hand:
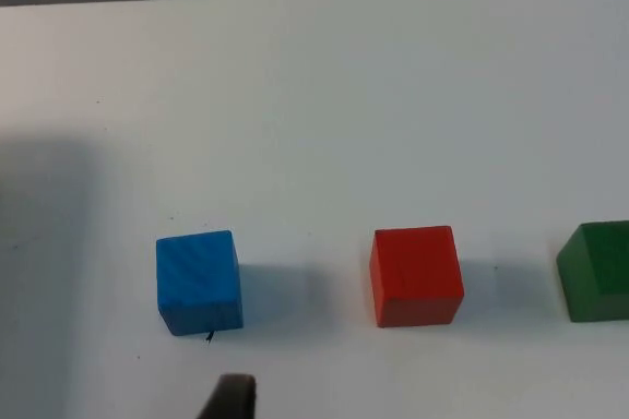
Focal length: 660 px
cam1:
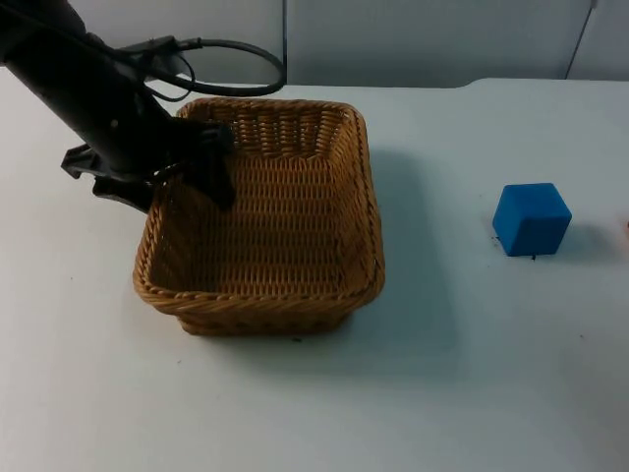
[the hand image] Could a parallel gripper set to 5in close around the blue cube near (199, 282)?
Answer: Yes
